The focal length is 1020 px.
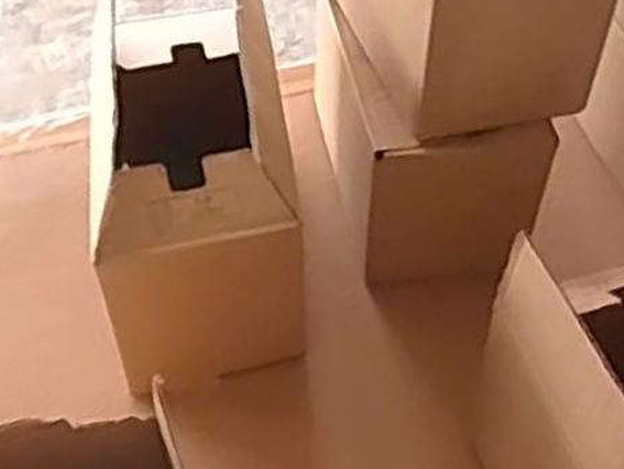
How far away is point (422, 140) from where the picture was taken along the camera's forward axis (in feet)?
2.346

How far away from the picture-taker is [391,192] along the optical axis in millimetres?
739

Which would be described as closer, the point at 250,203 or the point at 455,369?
the point at 250,203

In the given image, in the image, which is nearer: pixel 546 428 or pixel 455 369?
pixel 546 428

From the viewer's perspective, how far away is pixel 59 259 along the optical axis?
828mm

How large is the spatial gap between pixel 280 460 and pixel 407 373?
11.4cm

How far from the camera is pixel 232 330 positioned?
778mm

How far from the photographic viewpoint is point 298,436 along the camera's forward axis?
755 millimetres

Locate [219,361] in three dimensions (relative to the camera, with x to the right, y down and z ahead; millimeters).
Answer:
(-68, 94, 770)

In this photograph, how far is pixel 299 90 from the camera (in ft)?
3.217

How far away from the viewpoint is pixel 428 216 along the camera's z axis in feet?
2.468

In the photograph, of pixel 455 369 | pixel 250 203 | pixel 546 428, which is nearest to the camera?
pixel 546 428

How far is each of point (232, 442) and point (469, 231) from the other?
232 millimetres

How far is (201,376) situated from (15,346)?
14.1 centimetres

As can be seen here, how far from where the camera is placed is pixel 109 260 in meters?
0.651

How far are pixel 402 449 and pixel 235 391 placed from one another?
5.21 inches

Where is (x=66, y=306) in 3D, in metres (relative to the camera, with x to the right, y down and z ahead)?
(-0.187, 0.055, 0.798)

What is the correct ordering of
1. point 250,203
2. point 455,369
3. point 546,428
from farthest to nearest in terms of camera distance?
point 455,369, point 250,203, point 546,428

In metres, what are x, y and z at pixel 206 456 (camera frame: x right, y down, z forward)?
(-0.074, 0.158, 0.741)

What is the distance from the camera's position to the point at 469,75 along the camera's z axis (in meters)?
0.684

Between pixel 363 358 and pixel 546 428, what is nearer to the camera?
pixel 546 428

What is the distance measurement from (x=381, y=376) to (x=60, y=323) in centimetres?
24.7

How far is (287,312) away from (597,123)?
0.356 m
